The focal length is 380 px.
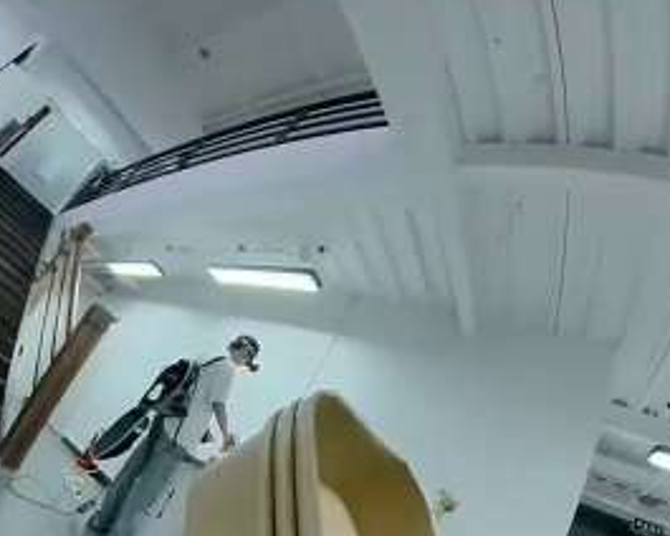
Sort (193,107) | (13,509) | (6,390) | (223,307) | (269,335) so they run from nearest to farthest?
(13,509) < (6,390) < (269,335) < (223,307) < (193,107)

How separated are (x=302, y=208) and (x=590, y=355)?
1993mm

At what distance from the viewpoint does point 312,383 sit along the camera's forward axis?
2.742m

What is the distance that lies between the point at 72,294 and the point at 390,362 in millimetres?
2673

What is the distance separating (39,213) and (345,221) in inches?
183.85

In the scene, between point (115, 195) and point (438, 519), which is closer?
point (438, 519)

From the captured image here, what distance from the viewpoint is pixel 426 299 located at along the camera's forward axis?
2.915 m

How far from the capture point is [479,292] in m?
2.538

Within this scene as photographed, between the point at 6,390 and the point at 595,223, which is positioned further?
the point at 6,390

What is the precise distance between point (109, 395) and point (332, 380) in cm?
268.1

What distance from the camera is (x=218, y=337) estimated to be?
3516 mm

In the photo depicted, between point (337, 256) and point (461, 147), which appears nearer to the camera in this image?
point (461, 147)

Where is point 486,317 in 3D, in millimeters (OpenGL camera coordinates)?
(1054, -297, -2654)

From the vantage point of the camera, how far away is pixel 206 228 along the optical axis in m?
3.526

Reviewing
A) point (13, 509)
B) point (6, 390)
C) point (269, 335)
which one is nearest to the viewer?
point (13, 509)

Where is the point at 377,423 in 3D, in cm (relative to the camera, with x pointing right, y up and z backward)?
(30.1, -96.8, -231.2)

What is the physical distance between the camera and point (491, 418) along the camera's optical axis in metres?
2.111

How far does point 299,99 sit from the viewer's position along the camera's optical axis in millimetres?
5797

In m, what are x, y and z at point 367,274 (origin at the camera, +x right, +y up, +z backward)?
(0.250, -0.044, -3.024)

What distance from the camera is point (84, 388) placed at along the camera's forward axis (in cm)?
389.8

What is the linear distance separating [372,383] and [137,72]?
246.72 inches

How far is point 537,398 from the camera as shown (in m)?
2.120

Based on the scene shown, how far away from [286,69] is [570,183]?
4983mm
